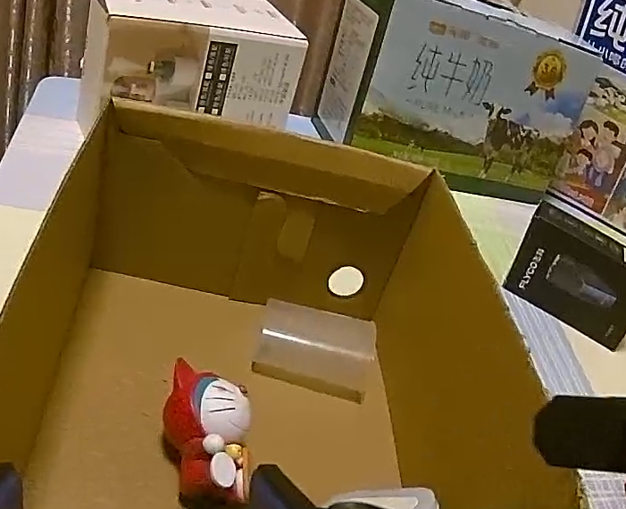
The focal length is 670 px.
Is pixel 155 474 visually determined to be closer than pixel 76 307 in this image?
Yes

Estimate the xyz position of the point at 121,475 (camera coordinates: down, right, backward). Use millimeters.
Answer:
(110, -92, -308)

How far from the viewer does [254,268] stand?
0.44m

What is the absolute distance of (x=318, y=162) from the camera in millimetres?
400

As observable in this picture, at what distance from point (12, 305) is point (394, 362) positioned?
0.867ft

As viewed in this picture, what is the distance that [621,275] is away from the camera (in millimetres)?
536

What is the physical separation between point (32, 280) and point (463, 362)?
211 mm

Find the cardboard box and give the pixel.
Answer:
(22, 321)

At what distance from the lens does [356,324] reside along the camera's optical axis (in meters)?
0.42

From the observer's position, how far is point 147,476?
313 mm

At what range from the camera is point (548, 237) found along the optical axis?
21.67 inches

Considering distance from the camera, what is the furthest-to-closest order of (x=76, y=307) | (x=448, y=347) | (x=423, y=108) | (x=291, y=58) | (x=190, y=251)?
1. (x=423, y=108)
2. (x=291, y=58)
3. (x=190, y=251)
4. (x=76, y=307)
5. (x=448, y=347)

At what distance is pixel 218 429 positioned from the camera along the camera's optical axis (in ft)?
1.01

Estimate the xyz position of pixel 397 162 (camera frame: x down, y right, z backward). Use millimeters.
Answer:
(-56, 53, -405)

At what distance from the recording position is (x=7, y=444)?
0.726ft

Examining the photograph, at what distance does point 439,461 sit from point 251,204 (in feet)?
0.63

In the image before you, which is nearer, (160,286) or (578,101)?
(160,286)
